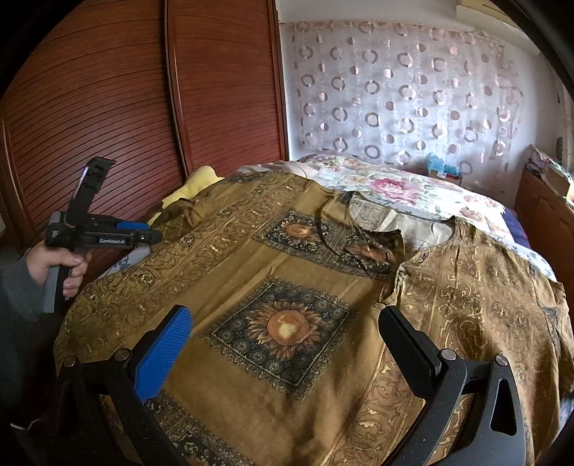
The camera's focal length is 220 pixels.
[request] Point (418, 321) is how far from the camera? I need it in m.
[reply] Maybe 0.176 m.
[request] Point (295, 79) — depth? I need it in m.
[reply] It's roughly 1.730 m from the lens.
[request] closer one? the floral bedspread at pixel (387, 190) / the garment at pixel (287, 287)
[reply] The garment is in front.
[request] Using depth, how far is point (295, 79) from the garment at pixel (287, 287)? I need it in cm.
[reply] It's about 222.9 cm.
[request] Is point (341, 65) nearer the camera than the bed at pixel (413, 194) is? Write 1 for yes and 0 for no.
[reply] 0
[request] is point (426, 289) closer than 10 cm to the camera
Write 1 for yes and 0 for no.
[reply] 0
